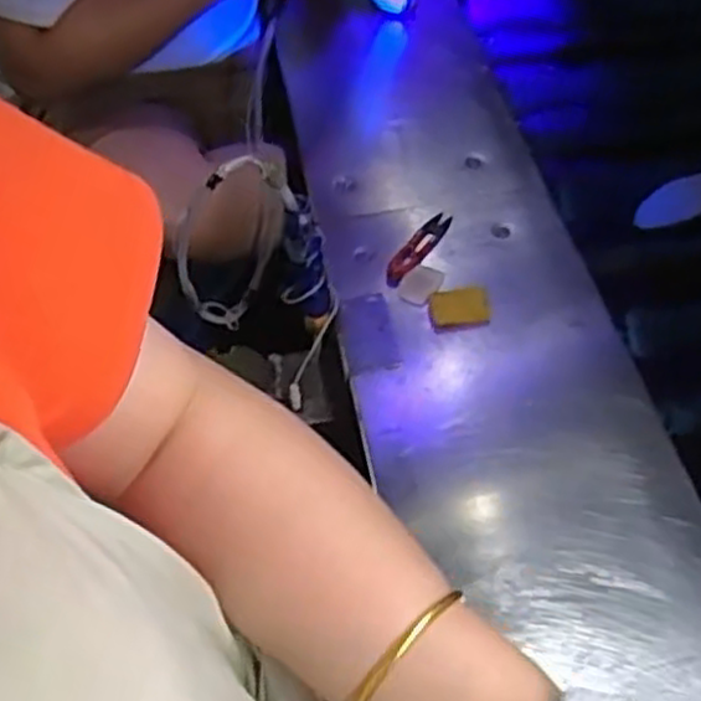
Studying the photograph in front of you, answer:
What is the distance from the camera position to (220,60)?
1.146 meters

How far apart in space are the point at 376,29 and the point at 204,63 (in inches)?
9.07

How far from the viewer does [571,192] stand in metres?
0.999

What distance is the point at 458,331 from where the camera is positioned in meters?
0.785

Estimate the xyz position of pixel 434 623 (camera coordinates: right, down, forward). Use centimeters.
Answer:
(3.0, 9.7, 31.6)

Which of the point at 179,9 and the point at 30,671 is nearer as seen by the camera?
the point at 30,671

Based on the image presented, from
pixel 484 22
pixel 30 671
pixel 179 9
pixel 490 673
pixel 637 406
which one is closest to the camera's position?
pixel 30 671

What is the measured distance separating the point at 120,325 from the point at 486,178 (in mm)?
675

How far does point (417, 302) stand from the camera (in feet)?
2.640

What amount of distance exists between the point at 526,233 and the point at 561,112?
0.327 meters

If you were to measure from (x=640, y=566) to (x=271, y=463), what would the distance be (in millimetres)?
400

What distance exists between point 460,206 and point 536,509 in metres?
0.340

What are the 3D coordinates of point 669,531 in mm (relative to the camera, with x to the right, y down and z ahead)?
(238, 135, 653)

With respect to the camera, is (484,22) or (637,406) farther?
(484,22)

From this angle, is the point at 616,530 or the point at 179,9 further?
the point at 179,9

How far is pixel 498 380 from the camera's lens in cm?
75.1

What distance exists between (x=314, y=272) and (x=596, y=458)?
0.928ft

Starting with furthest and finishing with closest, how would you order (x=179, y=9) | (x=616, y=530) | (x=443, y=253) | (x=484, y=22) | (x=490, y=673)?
1. (x=484, y=22)
2. (x=179, y=9)
3. (x=443, y=253)
4. (x=616, y=530)
5. (x=490, y=673)

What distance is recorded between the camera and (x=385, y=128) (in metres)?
0.963

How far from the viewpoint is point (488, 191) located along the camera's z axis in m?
0.895

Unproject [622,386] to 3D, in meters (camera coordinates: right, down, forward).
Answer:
(0.231, 0.030, 0.740)

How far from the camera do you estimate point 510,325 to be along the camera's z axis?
2.590ft

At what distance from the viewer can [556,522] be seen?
0.661m
